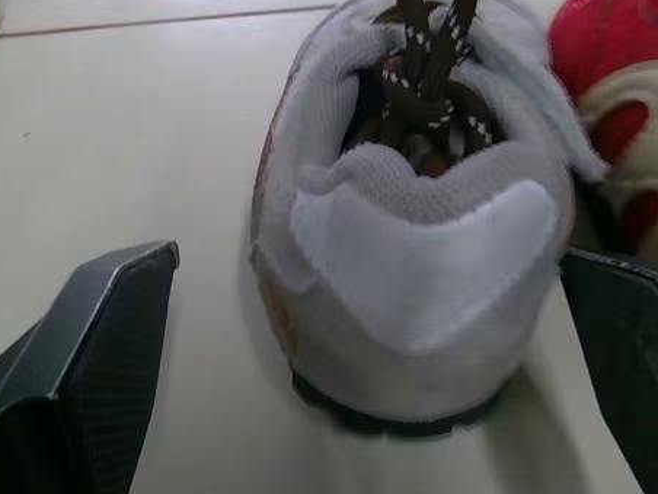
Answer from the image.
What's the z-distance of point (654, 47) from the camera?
Seen from the camera, point (654, 47) lies at a depth of 129 millimeters.

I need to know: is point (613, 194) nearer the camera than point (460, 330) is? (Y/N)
N.

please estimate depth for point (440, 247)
Point (440, 247) appears at a camera distance of 79 millimeters.

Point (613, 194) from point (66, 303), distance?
The vector from point (613, 194) to point (66, 303) has a length of 117 millimeters.

